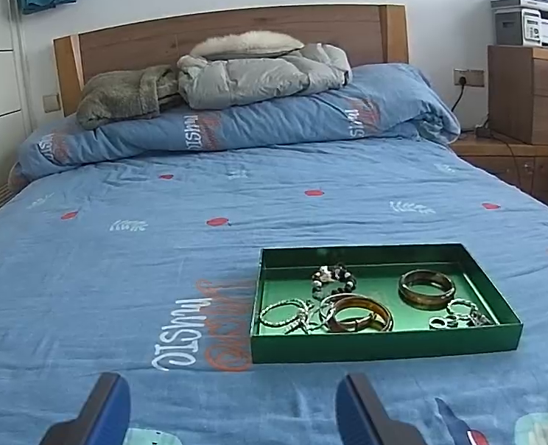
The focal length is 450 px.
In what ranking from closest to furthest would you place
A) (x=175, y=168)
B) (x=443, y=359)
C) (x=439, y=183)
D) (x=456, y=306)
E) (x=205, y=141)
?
(x=443, y=359), (x=456, y=306), (x=439, y=183), (x=175, y=168), (x=205, y=141)

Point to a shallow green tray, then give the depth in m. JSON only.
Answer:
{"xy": [388, 344], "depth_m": 0.441}

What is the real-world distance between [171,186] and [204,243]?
40.5 cm

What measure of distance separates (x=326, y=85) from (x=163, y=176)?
68.1cm

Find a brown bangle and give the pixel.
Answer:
(426, 286)

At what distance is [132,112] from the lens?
1.456m

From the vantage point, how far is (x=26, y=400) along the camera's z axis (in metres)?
0.404

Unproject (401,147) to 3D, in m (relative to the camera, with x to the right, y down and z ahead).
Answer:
(0.422, -0.249, 1.440)

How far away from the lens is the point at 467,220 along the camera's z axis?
2.687ft

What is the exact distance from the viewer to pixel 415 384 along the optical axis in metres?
0.406

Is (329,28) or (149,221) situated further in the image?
(329,28)

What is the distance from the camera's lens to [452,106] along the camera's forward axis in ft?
6.753

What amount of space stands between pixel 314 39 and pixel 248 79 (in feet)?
1.891

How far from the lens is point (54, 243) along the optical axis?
81.7cm

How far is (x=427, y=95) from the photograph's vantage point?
5.070 feet

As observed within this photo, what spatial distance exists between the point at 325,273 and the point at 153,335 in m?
0.243

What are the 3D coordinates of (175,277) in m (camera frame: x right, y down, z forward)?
(-0.144, 0.080, 0.650)

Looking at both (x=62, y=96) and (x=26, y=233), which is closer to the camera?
(x=26, y=233)

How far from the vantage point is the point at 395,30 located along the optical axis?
185.1 cm
